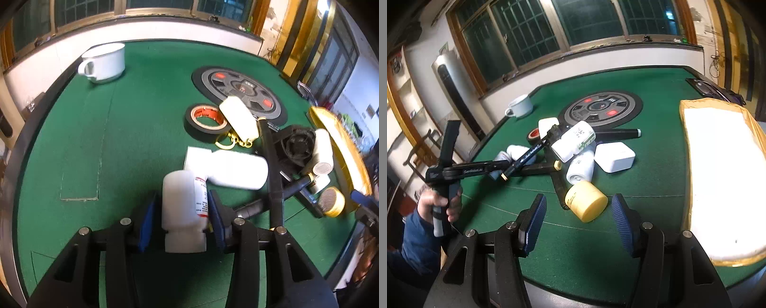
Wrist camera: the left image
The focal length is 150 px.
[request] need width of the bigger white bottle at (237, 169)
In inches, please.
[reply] In reality, the bigger white bottle at (237, 169) is 1.3 inches wide.
